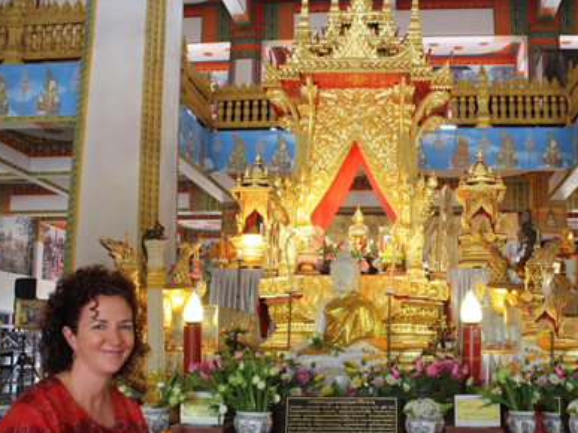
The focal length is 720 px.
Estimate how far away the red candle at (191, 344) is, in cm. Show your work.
Edges: (189, 322), (188, 371)
True size ≈ 24.2 cm
Size in pixels = √((189 - 188)² + (371 - 322)²) = 49 px
Depth = focal length · true size / size in pixels = 720 · 24.2 / 49 = 355.6 cm
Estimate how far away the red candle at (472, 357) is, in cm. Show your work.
Edges: (474, 323), (474, 384)
True size ≈ 28.4 cm
Size in pixels = 384 - 323 = 61 px
Depth = focal length · true size / size in pixels = 720 · 28.4 / 61 = 335.2 cm
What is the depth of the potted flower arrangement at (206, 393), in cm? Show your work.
Edges: (204, 361), (204, 426)
True size ≈ 31.0 cm
Size in pixels = 426 - 361 = 65 px
Depth = focal length · true size / size in pixels = 720 · 31.0 / 65 = 343.4 cm
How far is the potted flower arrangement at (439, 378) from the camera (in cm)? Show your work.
Edges: (402, 377), (469, 377)
True size ≈ 33.2 cm
Size in pixels = 469 - 402 = 67 px
Depth = focal length · true size / size in pixels = 720 · 33.2 / 67 = 356.8 cm
